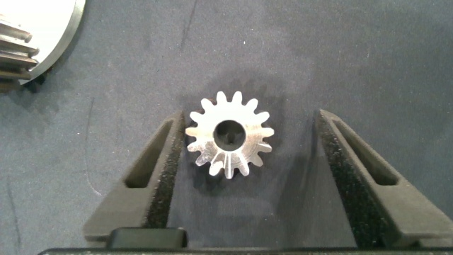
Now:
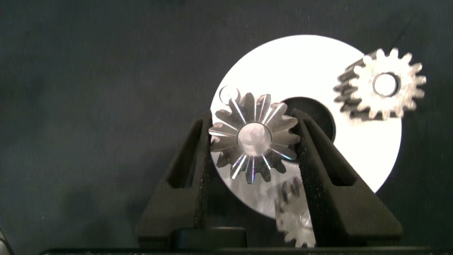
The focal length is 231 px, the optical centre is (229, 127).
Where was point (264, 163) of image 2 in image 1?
moved
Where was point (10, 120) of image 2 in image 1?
out of view
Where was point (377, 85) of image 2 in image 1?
out of view
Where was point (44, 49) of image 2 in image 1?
out of view
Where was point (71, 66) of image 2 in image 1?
out of view
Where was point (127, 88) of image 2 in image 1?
out of view
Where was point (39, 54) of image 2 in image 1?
out of view
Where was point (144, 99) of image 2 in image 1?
out of view
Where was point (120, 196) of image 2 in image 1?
out of view
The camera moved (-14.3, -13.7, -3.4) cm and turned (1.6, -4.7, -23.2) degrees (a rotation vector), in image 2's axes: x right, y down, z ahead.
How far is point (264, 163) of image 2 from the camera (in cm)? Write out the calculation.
Same point in image 1: it moved, so can't triangulate
Depth ≈ 10.6 cm
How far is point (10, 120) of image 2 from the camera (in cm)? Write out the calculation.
Same point in image 1: out of view, so can't triangulate
Depth ≈ 21.5 cm
